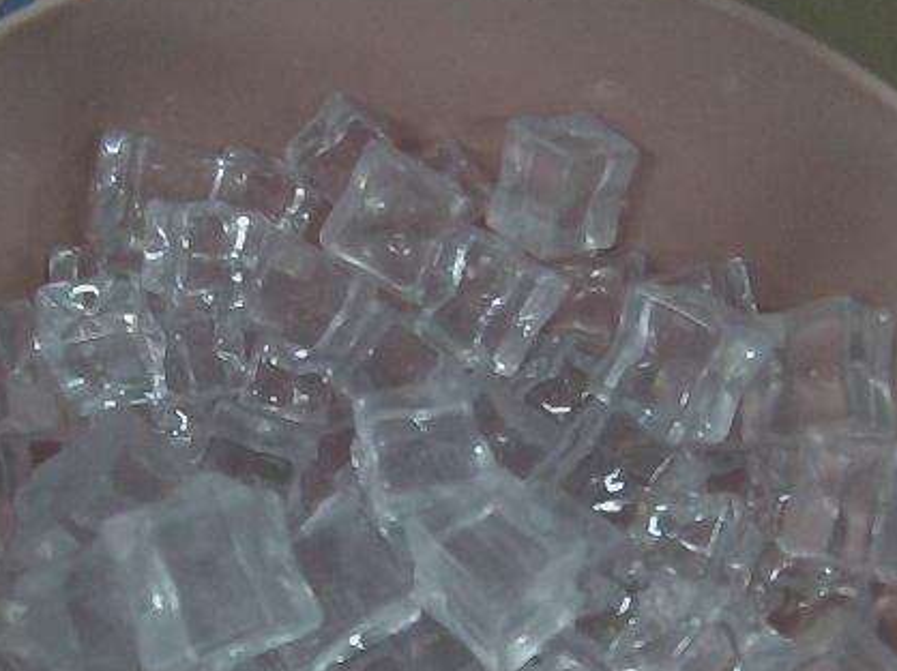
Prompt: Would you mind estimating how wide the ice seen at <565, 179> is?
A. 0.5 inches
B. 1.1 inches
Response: B

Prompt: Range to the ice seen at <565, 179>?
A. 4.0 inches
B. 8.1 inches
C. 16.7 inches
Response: B

